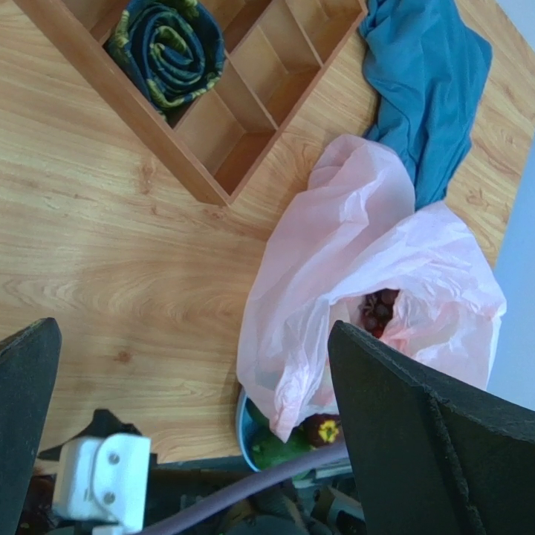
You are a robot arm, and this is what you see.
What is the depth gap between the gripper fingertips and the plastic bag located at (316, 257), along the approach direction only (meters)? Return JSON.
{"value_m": 0.205}
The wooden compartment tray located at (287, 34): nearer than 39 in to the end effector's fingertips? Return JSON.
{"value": true}
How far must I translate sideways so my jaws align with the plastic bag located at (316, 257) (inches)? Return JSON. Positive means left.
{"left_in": -4.2}
